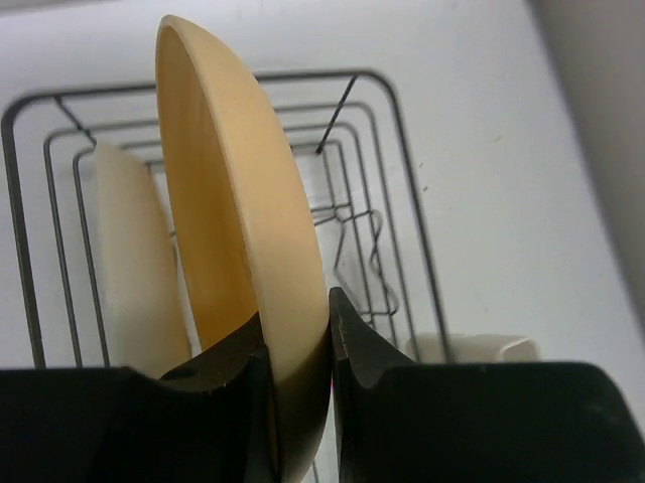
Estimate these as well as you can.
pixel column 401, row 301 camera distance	0.390 m
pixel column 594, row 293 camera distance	0.441 m
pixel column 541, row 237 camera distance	0.432 m
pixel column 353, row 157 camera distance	0.391 m
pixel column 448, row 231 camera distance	0.408 m
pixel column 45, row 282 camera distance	0.320 m
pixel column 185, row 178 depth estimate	0.228 m
